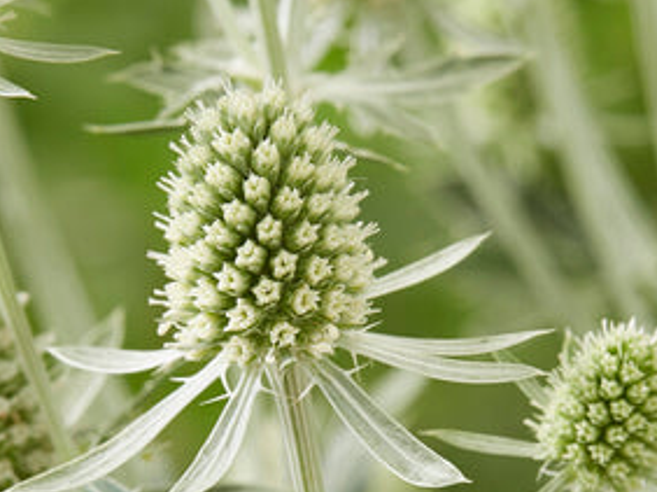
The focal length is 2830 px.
Find the distance between the silvery green flower head at <276, 297> and the camera. A rough figure will do.
178 millimeters
How broad is the silvery green flower head at <276, 297>? A rough figure will do.
30 millimeters
